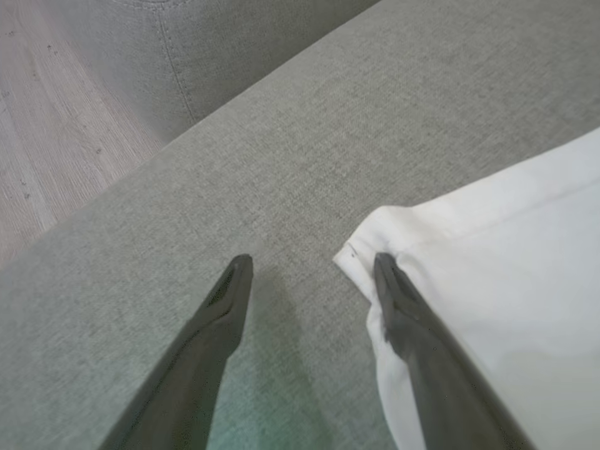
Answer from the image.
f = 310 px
| relative depth pixel (197,239) wrt pixel (384,424) | 3.7 centimeters |
| relative depth pixel (185,69) wrt pixel (284,407) | 16.2 centimeters |
| more remote of pixel (427,334) and pixel (472,158) | pixel (472,158) |
| pixel (492,173)–pixel (284,407) distance | 10.8 centimeters |
| pixel (492,173) distance from viewpoint | 10.8 centimeters |
